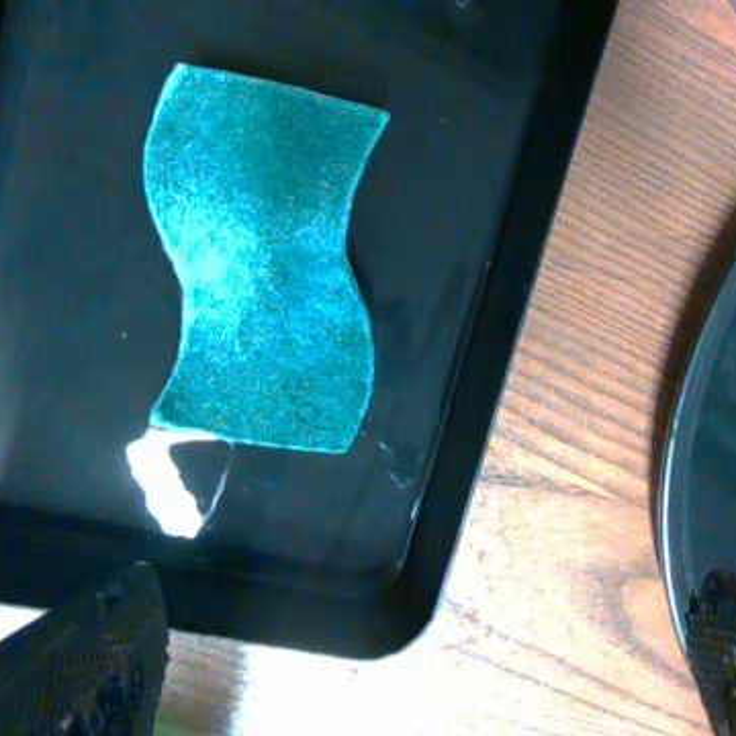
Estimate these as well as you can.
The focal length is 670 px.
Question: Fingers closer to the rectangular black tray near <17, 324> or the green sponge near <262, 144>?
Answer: I'd say the green sponge.

